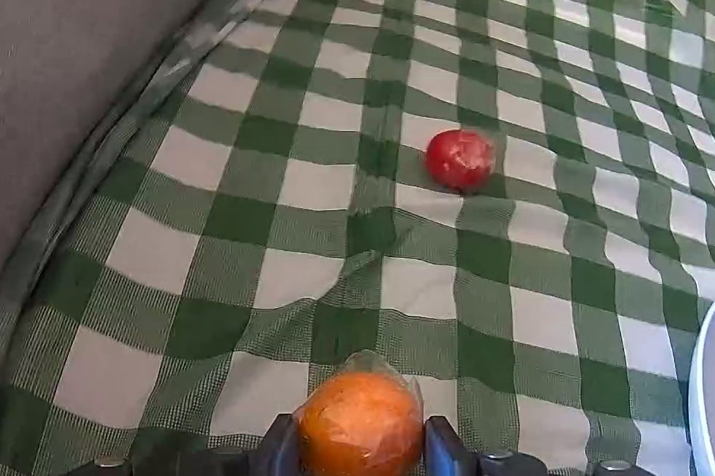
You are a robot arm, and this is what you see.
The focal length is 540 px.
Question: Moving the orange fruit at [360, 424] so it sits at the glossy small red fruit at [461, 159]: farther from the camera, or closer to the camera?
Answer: Farther.

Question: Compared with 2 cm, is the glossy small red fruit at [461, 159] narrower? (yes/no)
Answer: No.

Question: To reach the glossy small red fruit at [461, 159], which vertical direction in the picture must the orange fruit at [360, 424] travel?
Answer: Up.

